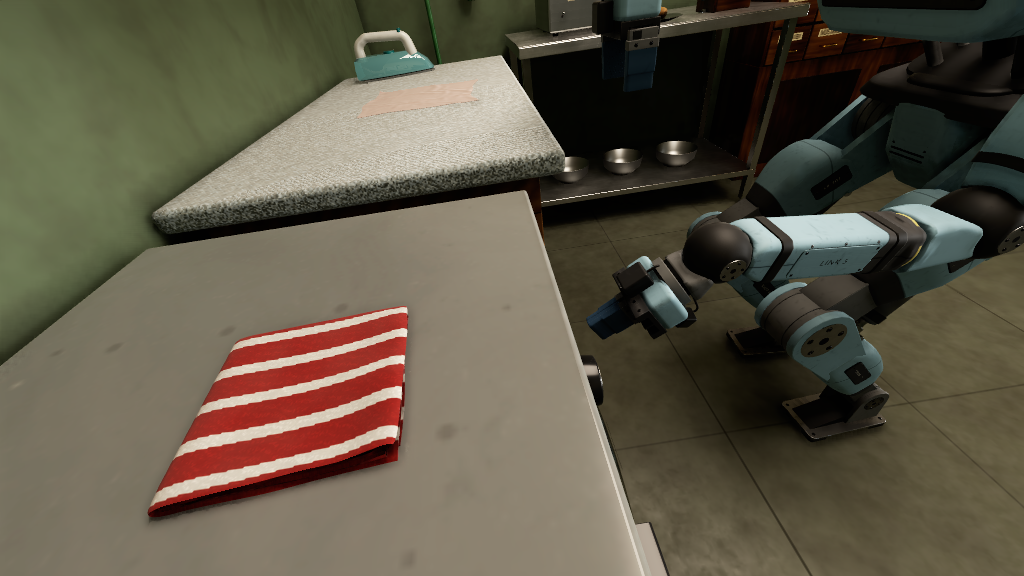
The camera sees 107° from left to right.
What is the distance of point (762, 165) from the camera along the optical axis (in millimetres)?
2302

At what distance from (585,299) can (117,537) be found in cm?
152.0

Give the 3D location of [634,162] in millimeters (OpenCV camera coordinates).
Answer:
(658, -674, 2040)

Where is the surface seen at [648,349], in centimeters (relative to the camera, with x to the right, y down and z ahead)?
(49.8, 22.4, 138.6)

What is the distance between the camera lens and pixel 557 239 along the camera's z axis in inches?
80.89

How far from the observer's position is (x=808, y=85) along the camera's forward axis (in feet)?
6.679

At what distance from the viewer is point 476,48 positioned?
2080 millimetres

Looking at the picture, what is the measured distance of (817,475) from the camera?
3.251 ft

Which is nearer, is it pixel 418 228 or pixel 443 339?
pixel 443 339

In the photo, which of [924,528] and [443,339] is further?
[924,528]

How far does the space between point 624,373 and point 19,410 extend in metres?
1.294

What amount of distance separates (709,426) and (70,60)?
151.9 cm

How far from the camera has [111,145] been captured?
556 millimetres

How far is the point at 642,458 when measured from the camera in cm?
107.9

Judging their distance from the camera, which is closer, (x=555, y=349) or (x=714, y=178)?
(x=555, y=349)

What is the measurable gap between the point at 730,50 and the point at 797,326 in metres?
2.119

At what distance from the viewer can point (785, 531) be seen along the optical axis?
2.966 ft

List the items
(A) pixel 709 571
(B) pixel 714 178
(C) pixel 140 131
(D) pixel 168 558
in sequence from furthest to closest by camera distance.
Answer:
1. (B) pixel 714 178
2. (A) pixel 709 571
3. (C) pixel 140 131
4. (D) pixel 168 558

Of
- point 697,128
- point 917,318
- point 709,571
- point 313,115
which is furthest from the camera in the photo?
point 697,128

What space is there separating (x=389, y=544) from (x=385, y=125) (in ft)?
2.778

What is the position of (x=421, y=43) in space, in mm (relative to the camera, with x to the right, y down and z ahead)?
(-486, -1313, 2041)

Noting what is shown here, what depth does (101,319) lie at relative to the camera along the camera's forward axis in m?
0.427

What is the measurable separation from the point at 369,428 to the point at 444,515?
7.7 centimetres
